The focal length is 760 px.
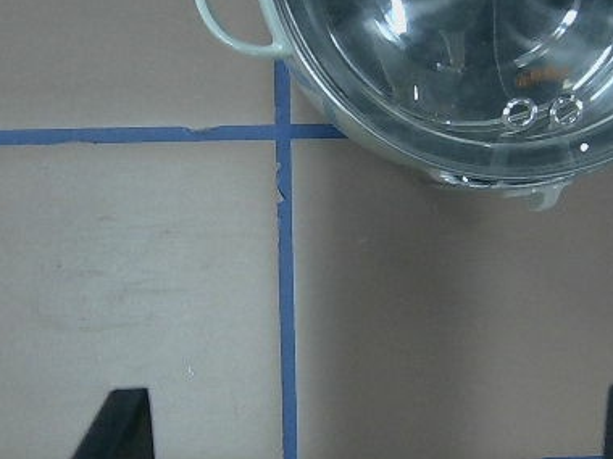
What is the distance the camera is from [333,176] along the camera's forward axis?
480 mm

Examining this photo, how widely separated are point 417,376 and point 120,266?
8.17 inches

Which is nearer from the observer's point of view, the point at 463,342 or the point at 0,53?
the point at 0,53

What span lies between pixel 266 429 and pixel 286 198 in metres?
0.156

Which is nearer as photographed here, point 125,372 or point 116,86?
point 116,86

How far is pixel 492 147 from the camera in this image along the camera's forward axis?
35.3 cm

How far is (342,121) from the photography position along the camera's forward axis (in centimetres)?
36.5

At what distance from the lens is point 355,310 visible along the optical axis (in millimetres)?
495

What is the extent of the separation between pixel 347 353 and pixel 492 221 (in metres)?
0.128

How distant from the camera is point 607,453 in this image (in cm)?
14.3

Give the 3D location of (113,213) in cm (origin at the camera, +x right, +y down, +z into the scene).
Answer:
(-12.3, -1.0, 48.4)

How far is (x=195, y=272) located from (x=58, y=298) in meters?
0.090

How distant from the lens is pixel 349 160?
0.479 m

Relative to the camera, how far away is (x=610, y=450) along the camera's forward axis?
142mm

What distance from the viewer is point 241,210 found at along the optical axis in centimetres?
48.4

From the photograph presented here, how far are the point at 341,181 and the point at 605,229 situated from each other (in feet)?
0.574

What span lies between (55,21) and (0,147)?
8.6cm

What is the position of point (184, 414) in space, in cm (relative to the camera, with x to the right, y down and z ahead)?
(-8.1, 12.4, 50.6)

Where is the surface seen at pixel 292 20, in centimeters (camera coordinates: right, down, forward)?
(-0.6, -9.5, 34.2)

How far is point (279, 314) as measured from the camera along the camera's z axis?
495mm
